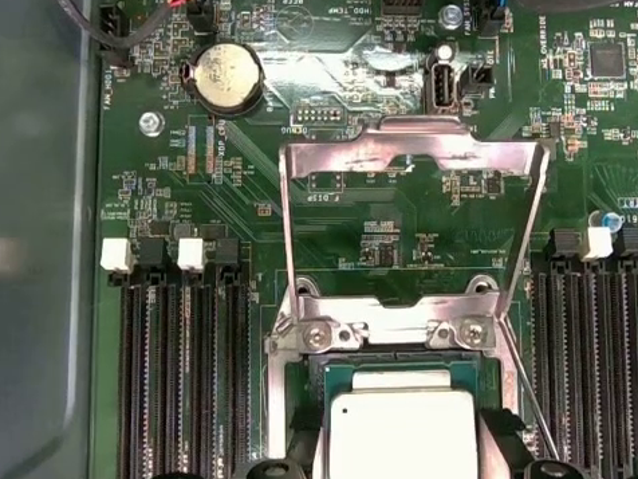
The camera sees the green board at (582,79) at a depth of 173mm.
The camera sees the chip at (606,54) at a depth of 174mm.
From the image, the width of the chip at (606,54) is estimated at 12mm.
